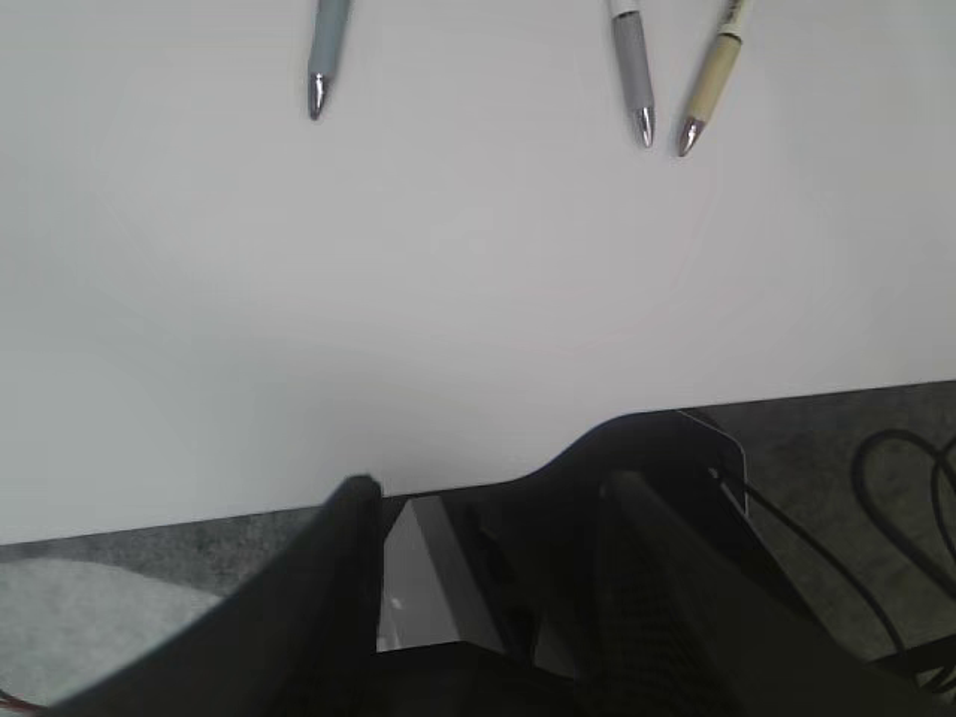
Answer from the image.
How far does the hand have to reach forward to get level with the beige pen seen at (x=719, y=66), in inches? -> 9.4 inches.
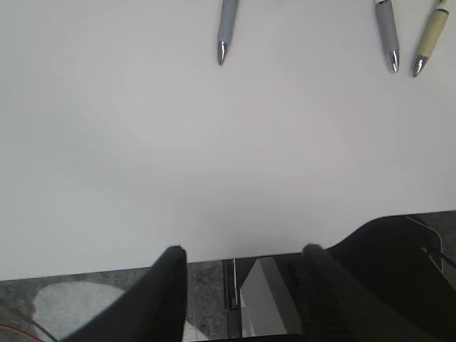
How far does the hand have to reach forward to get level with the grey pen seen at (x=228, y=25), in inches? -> 8.4 inches.
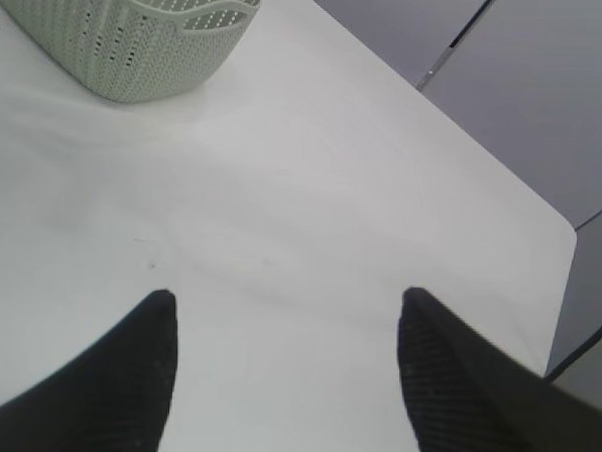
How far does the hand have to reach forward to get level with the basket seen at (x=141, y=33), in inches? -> 9.3 inches.
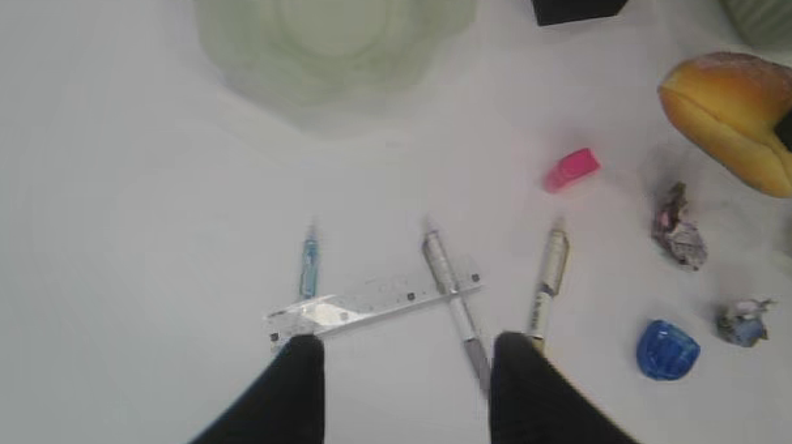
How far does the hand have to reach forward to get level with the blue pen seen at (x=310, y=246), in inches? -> 12.9 inches.
